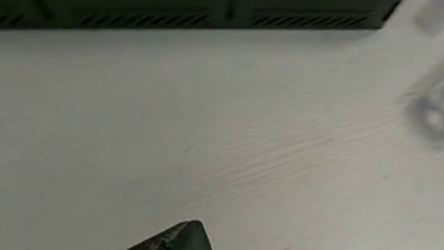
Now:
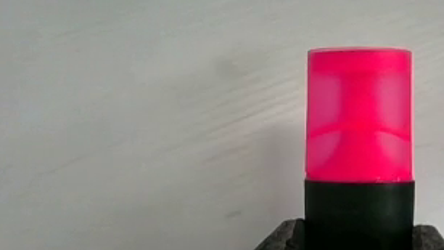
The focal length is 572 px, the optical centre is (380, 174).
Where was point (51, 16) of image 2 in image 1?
out of view
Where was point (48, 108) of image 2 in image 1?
out of view
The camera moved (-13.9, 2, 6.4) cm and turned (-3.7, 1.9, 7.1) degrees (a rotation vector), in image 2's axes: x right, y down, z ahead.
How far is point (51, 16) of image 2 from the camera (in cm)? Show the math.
In image 1: out of view, so can't triangulate
Depth ≈ 18.5 cm
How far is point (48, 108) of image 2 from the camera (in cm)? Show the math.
In image 1: out of view, so can't triangulate
Depth ≈ 18.3 cm
